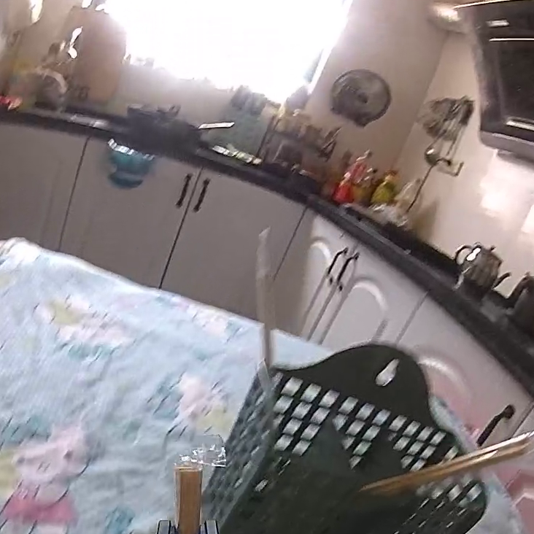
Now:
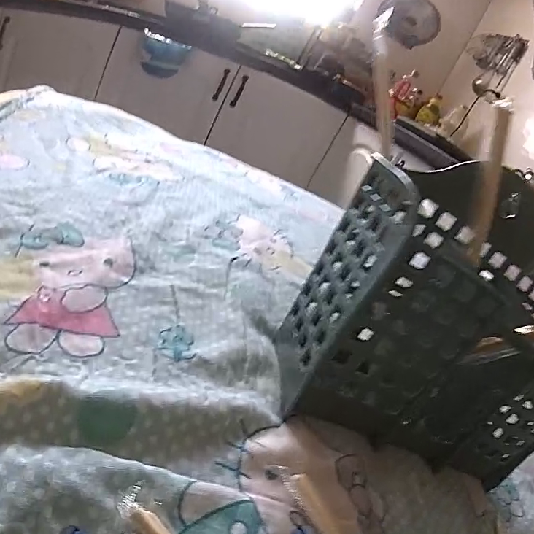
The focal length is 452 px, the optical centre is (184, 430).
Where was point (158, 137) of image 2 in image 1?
[116, 289]
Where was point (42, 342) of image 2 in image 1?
[24, 532]
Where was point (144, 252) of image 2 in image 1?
[95, 440]
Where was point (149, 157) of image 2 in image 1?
[106, 320]
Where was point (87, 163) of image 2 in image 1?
[52, 337]
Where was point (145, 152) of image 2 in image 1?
[102, 313]
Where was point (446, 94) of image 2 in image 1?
[400, 168]
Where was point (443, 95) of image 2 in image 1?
[398, 169]
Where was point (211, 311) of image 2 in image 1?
[147, 489]
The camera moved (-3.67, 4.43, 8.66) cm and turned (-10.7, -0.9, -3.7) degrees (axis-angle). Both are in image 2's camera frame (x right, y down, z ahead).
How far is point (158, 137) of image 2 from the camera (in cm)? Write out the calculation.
In image 1: (116, 289)
Lens distortion: too large to triangulate
Depth: about 43.8 cm
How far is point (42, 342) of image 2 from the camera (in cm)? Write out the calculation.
In image 1: (24, 532)
Lens distortion: too large to triangulate
Depth: about 18.2 cm
